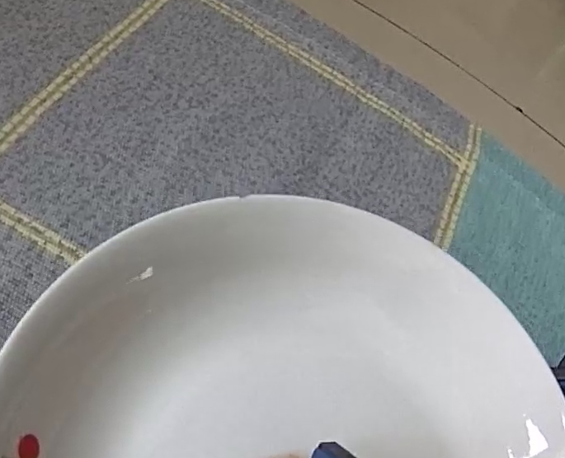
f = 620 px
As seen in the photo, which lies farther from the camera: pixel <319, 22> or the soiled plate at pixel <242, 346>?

Pixel <319, 22>.

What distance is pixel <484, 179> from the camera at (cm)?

27.9 centimetres.

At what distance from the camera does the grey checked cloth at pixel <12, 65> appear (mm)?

216 millimetres.

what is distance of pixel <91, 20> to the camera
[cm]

24.3 centimetres.

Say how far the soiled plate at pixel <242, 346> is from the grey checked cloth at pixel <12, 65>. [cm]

14.2 centimetres.

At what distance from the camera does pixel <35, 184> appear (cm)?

19.2 centimetres.

